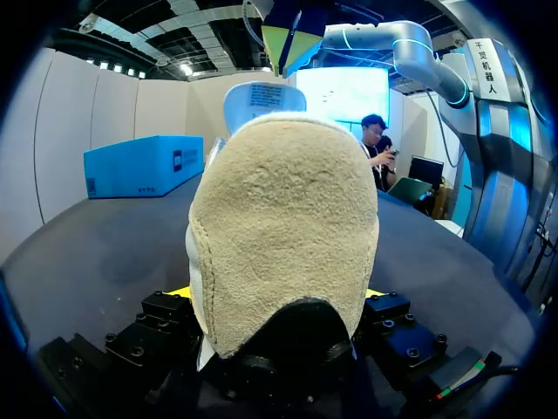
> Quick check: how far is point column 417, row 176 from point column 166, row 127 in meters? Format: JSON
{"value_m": 3.59}
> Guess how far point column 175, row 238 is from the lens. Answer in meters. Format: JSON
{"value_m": 0.21}
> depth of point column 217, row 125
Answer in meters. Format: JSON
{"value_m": 2.26}
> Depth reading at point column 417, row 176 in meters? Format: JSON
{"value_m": 2.00}
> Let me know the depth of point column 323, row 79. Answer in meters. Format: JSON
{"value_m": 1.59}
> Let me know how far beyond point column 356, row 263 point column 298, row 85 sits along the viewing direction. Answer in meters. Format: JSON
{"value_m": 1.71}
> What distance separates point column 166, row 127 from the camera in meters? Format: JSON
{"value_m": 2.06}
